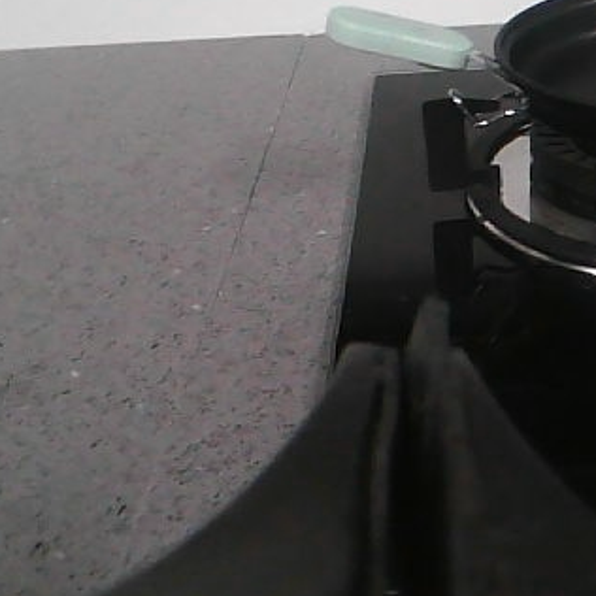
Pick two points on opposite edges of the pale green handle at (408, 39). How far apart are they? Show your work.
Actual size ≈ 6.3 cm
Edge pixels: (326, 21), (470, 53)
Size in the image = √((470 − 326)² + (53 − 21)²) = 148 px
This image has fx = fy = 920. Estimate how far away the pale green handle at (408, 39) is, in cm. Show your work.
Distance = focal length × actual size / size in the image = 920 × 6.3 / 148 = 39.2 cm
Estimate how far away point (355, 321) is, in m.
0.401
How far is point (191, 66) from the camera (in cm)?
68.9
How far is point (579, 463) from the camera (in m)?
0.322
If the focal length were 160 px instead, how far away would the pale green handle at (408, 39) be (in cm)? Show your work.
Distance = focal length × actual size / size in the image = 160 × 6.3 / 148 = 6.8 cm
